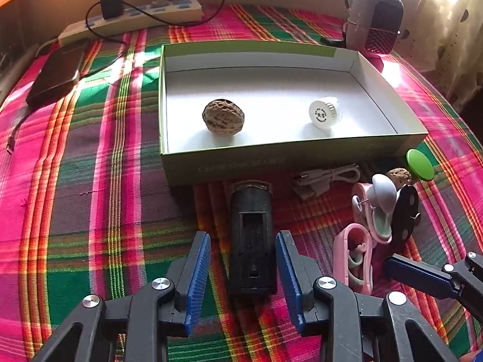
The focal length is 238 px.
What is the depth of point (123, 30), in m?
0.300
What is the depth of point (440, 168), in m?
0.206
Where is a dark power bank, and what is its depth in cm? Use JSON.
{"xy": [57, 77], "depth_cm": 20.4}
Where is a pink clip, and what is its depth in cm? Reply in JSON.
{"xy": [352, 259], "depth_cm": 13.2}
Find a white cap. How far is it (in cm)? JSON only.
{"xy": [324, 113], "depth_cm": 19.1}
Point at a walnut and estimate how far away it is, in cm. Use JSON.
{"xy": [223, 117], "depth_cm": 16.6}
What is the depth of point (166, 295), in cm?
7.2
